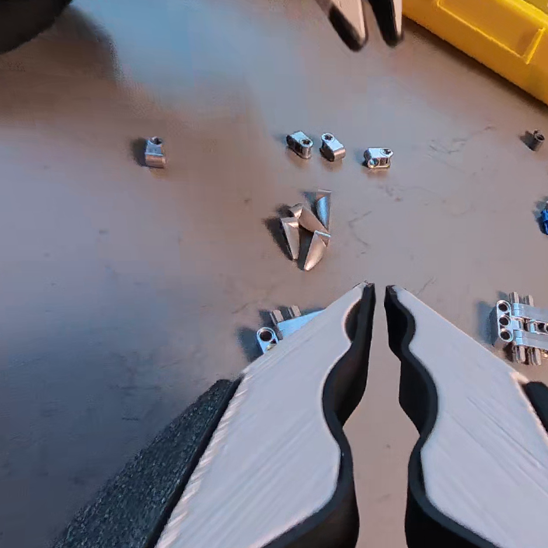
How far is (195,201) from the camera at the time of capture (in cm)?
25.0

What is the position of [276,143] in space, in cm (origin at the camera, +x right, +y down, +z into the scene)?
(0.6, -7.0, 28.0)

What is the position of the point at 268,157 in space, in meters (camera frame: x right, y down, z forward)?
(0.002, -0.061, 0.273)

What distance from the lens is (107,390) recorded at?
0.624 feet

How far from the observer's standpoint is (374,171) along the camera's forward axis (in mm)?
271

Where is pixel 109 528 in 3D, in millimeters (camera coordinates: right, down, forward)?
(-23, 37, 71)

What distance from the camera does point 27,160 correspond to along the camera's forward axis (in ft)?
0.85

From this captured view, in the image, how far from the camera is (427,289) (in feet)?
0.73

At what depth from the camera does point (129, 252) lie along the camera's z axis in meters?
0.23

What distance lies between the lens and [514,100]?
323 millimetres

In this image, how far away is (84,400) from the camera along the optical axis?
188 mm

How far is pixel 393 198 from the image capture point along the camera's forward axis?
0.26 metres
